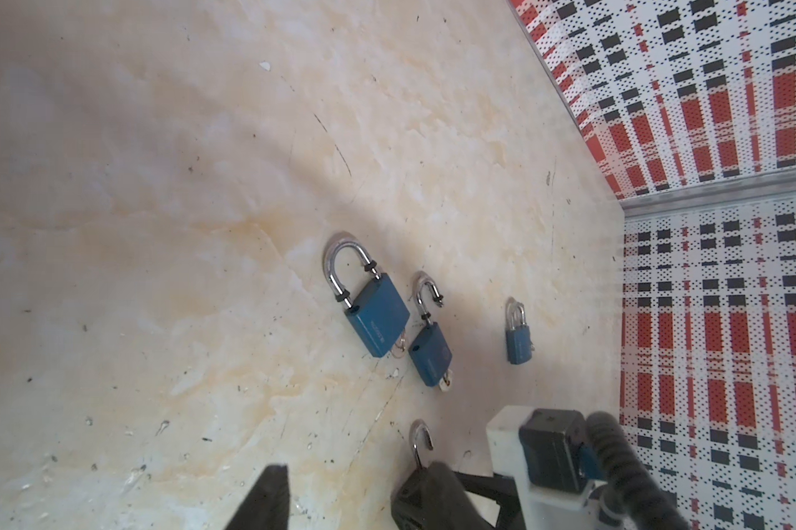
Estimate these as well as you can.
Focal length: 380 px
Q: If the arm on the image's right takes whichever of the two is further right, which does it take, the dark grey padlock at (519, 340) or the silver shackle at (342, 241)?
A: the dark grey padlock
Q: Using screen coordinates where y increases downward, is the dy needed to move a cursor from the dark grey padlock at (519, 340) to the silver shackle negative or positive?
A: negative
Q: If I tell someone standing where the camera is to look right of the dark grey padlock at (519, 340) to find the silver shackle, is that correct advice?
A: no
